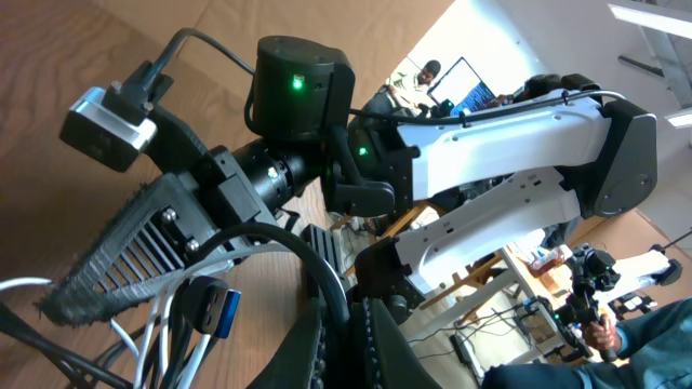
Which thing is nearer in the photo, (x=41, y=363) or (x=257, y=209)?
(x=257, y=209)

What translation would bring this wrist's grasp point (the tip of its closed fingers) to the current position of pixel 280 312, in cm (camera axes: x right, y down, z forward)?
(-9.1, 12.4, 37.4)

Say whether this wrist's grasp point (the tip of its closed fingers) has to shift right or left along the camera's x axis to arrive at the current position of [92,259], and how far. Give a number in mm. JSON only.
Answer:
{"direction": "left", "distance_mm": 122}

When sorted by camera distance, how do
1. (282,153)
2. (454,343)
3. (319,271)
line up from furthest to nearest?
(454,343) > (282,153) > (319,271)

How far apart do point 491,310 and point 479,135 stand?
3.38 m

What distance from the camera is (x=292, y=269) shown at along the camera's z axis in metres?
0.55

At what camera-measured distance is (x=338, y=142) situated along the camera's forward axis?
0.26 metres

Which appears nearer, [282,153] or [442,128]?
[282,153]

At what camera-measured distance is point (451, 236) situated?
1.258 ft

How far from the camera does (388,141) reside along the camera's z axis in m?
0.29

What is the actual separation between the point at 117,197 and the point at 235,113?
411 mm

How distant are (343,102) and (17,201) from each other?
0.34 meters

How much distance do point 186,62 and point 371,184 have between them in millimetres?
712

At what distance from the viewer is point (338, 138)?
261 millimetres

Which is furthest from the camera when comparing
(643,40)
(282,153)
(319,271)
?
(643,40)

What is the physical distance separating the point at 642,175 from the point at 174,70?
0.79 meters

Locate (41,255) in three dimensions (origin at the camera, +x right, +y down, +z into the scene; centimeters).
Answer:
(-28.1, 5.5, 31.7)

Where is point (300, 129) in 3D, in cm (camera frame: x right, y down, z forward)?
(-3.4, -4.6, 24.8)

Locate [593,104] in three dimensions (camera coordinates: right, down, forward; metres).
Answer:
(0.205, -0.076, 0.291)

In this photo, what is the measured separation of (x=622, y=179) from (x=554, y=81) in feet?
0.37

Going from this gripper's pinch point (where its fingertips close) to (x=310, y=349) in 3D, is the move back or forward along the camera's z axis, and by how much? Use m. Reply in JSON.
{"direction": "back", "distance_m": 0.029}

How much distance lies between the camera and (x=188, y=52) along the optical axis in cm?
78.2

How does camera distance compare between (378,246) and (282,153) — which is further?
(378,246)

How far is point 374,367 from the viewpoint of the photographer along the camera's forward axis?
0.07m

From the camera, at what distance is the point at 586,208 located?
1.092ft

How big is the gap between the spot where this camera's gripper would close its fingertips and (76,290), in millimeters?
142

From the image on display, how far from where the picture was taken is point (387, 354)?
0.06m
